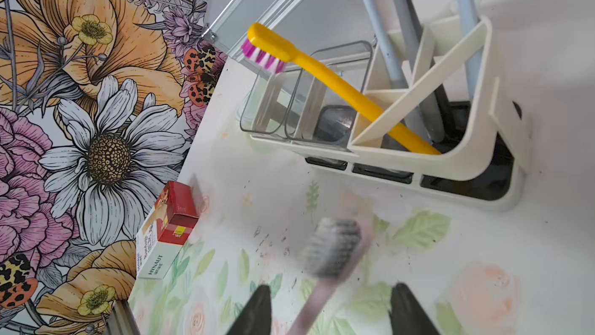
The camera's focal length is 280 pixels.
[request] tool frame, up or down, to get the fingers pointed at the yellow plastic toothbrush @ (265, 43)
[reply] up
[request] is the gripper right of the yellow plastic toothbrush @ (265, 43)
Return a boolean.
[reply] True
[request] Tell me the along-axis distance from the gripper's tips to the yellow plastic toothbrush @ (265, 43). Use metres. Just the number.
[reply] 0.081
